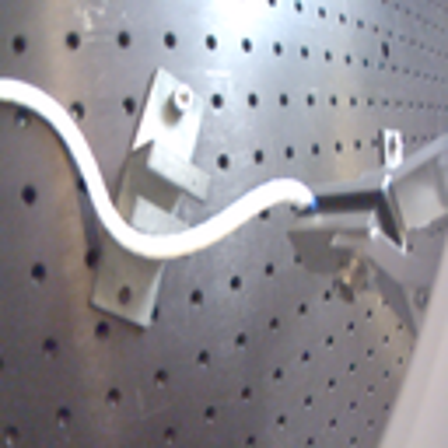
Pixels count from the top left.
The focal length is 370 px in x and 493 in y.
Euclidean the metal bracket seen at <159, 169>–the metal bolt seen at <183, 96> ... 4.0 cm.
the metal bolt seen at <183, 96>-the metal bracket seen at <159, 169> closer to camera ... The metal bracket.
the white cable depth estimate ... 11.8 cm.
